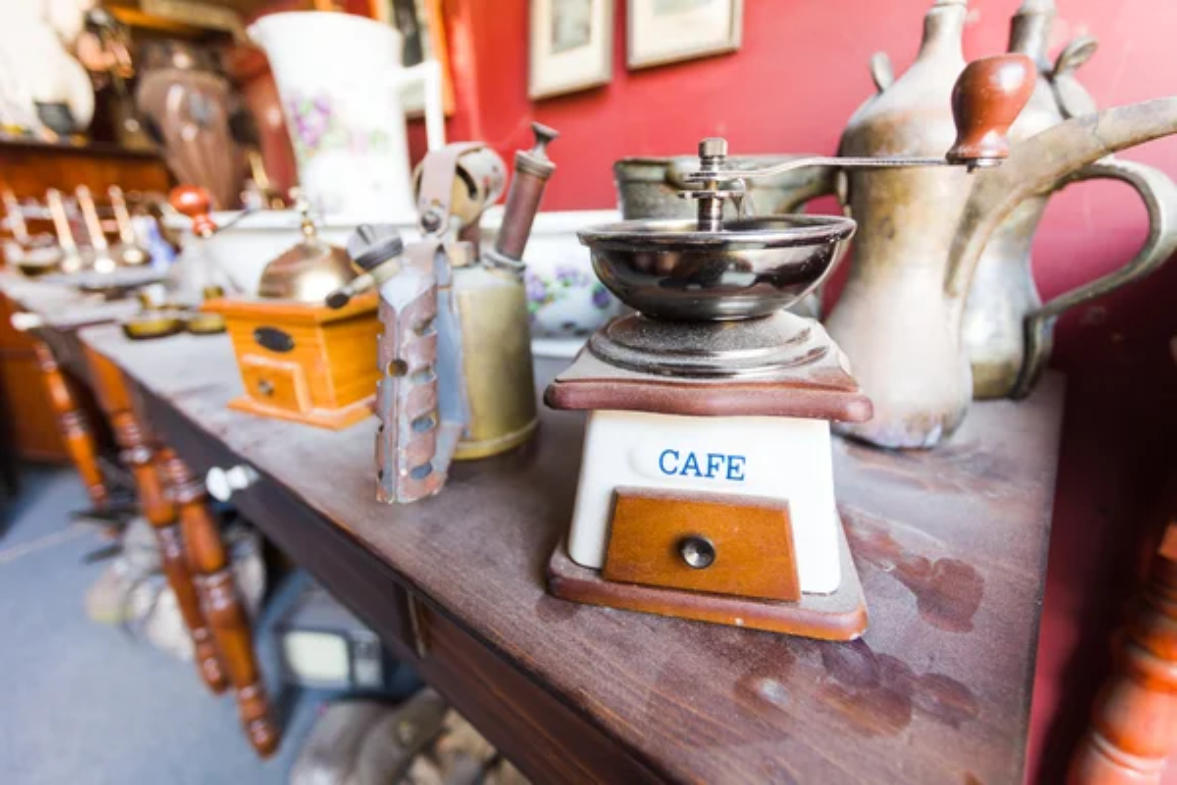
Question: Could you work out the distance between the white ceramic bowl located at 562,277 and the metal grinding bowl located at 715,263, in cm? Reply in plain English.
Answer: It comes to 31.7cm.

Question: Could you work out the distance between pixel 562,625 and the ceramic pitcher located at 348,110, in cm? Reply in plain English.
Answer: It comes to 58.2cm.

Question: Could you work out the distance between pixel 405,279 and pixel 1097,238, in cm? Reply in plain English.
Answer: It comes to 47.8cm.

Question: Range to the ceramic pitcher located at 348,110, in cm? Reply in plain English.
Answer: Roughly 67.6cm from the viewpoint.

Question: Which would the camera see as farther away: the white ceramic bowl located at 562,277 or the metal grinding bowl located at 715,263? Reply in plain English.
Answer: It would be the white ceramic bowl.

